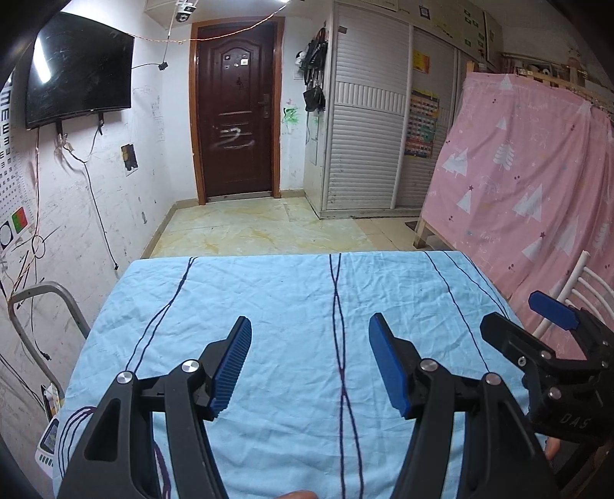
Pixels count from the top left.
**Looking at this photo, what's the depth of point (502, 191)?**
about 38.8 in

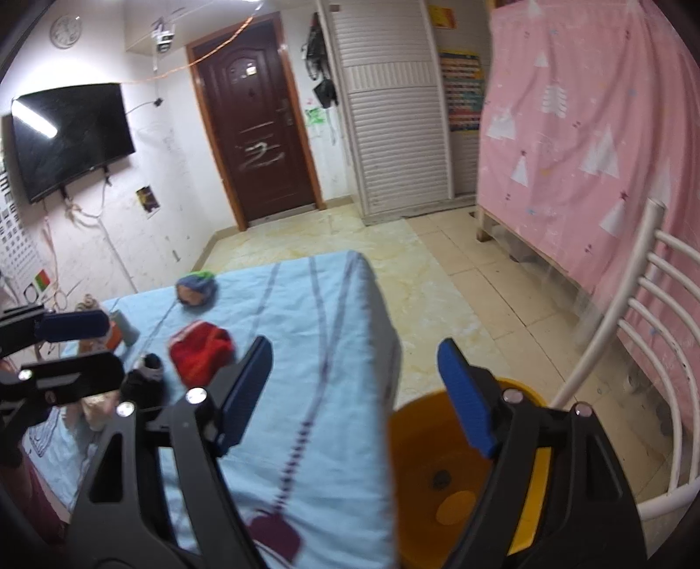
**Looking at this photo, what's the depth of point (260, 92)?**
about 75.1 in

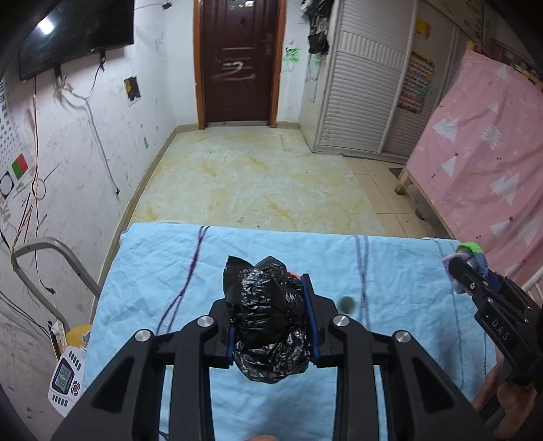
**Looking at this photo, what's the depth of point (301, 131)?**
about 84.9 in

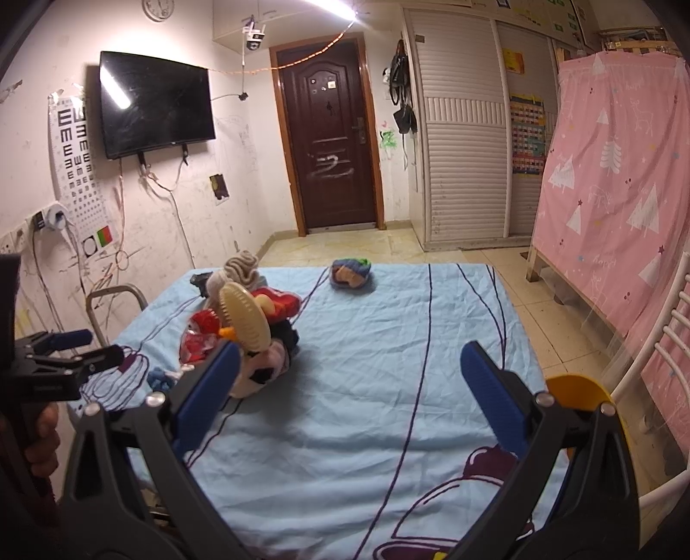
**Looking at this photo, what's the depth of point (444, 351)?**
about 9.8 in

